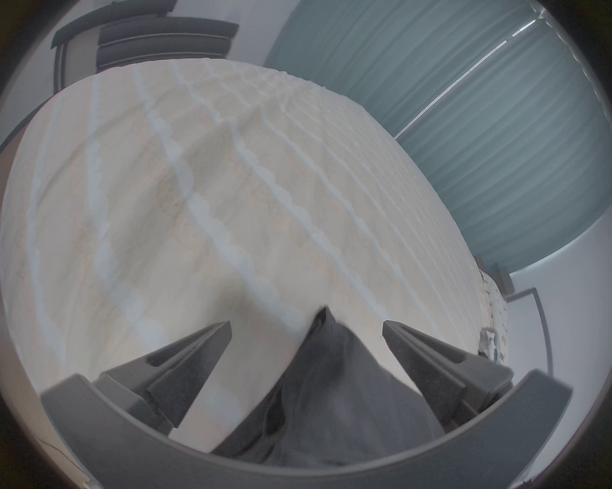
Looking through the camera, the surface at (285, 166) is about 7.4 in away.
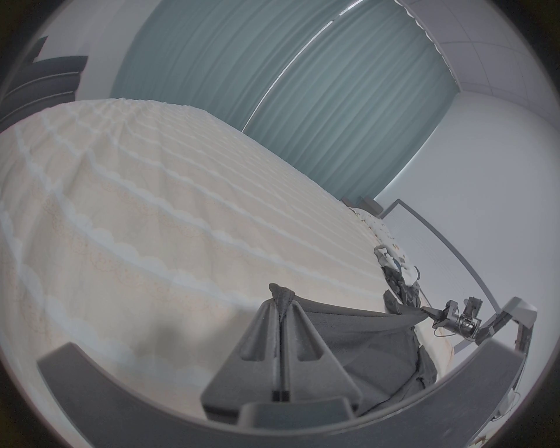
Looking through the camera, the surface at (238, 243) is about 8.0 in away.
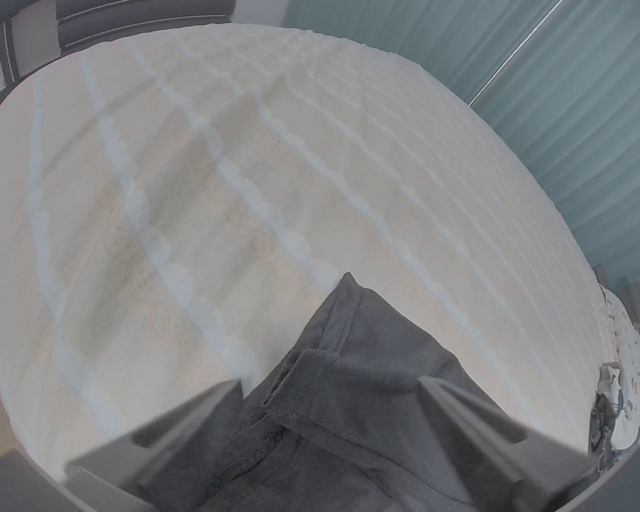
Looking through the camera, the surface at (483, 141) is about 21.9 in away.
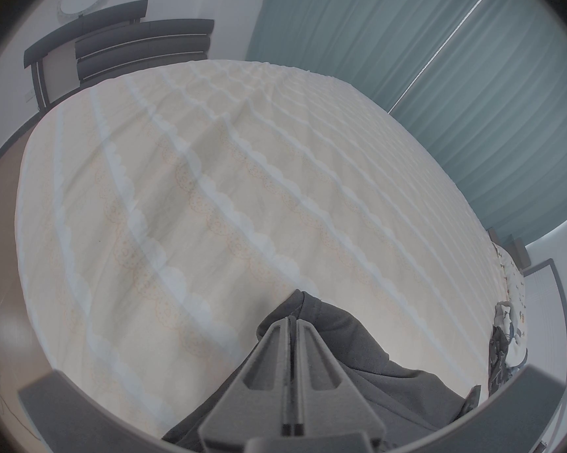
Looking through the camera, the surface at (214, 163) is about 7.1 in away.
